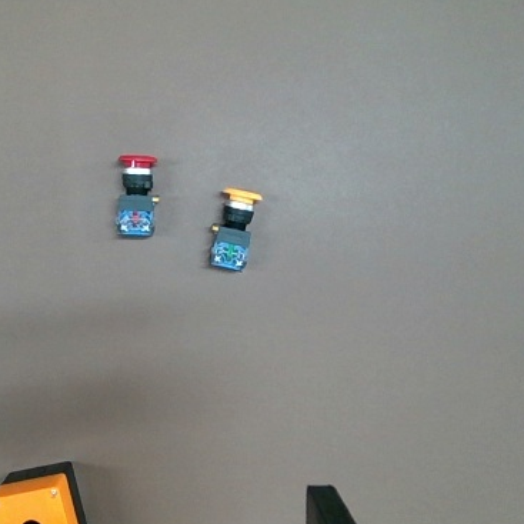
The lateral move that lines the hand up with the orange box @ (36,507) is 12.5 centimeters to the left.
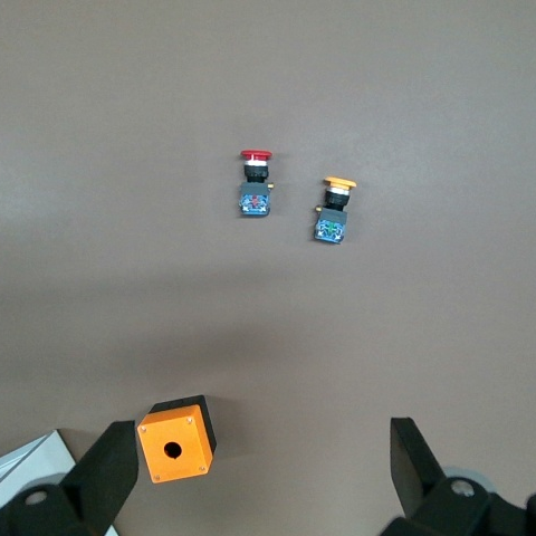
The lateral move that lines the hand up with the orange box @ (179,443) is 12.4 centimeters to the left.
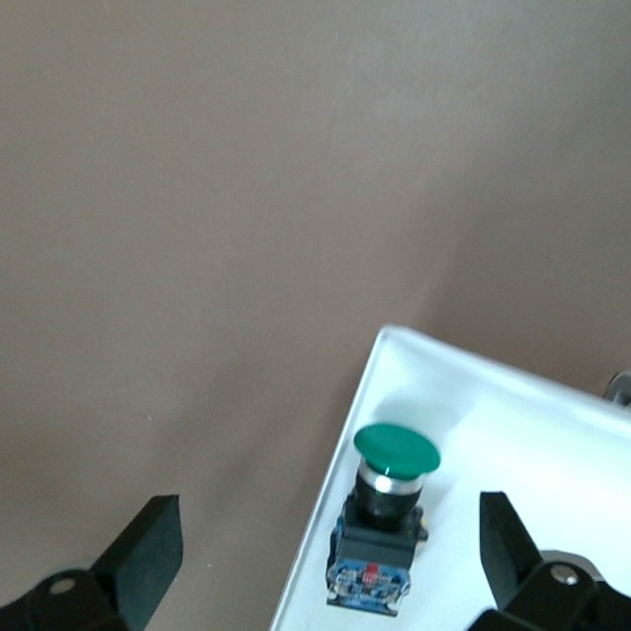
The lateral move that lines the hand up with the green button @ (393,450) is 2.4 centimeters to the right.
